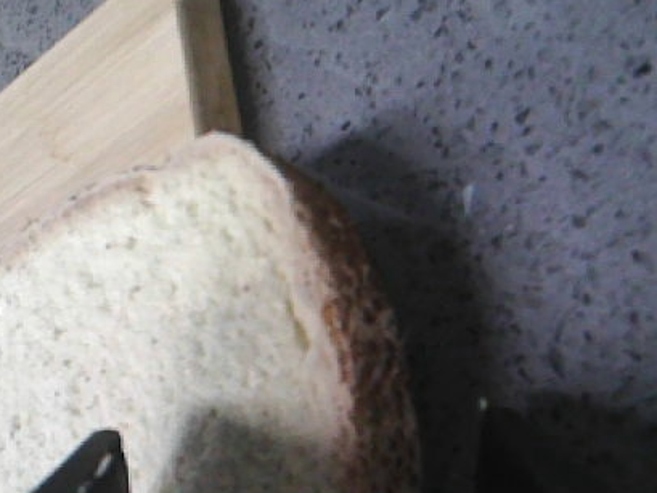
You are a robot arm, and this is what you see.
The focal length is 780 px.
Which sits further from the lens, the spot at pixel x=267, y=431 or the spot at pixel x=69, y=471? the spot at pixel x=267, y=431
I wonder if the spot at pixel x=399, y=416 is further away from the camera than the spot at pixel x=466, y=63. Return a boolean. false
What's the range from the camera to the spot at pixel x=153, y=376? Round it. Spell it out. fourteen centimetres
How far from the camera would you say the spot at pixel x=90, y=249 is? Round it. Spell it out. sixteen centimetres
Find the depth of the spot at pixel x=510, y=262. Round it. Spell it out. fourteen centimetres
